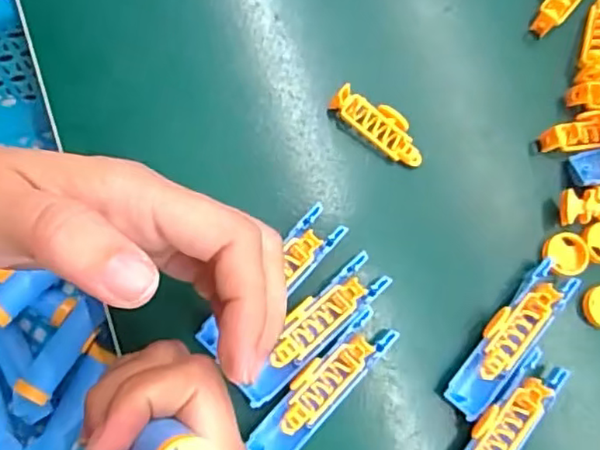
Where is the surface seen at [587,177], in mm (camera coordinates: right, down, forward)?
(132, -22, 286)

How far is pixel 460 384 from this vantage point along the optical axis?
265 mm

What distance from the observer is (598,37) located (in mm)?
300

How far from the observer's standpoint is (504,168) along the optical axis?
1.039 ft

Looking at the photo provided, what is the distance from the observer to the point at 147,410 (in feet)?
0.59

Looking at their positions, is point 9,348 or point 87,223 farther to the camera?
point 9,348

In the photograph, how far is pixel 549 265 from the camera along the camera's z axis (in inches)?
10.79

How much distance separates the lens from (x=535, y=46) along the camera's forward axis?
1.020 ft

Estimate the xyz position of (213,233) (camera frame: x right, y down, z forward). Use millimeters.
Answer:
(-25, 3, 177)

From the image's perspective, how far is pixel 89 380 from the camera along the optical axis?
0.36 metres

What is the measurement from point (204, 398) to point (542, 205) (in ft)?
0.64

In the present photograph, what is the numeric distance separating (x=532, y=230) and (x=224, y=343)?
0.18 meters

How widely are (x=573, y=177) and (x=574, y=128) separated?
0.074 feet

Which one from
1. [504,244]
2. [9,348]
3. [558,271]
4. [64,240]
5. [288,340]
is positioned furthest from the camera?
[9,348]

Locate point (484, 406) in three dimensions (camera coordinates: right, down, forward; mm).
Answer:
(78, 77, 261)

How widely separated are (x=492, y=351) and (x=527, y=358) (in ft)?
0.06

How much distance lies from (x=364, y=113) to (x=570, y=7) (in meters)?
0.12

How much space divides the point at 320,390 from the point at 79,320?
0.16 meters

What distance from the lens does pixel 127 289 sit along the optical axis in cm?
15.5

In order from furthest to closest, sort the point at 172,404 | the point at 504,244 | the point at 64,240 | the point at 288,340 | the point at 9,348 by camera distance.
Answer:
the point at 9,348
the point at 504,244
the point at 288,340
the point at 172,404
the point at 64,240

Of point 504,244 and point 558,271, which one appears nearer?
point 558,271

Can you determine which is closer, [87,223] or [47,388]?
[87,223]

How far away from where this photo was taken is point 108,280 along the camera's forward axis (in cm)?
15.3
